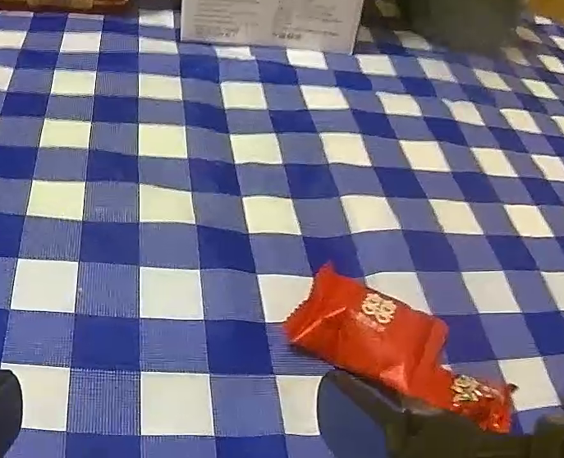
Give the 3D distance separating the surface at [559, 299] and the surface at [418, 259]. Report lengths in metres. -> 0.087
Which one is farther, camera-wise: the surface at [216, 70] or the surface at [559, 299]? -> surface at [216, 70]
How far back is the surface at [226, 112] relative to the surface at [58, 144], as seen by the camera? Report lengths in metres. -> 0.058
Depth-wise, how much farther is the surface at [249, 57] than the surface at [259, 376]? Report lengths in metres. -> 0.182
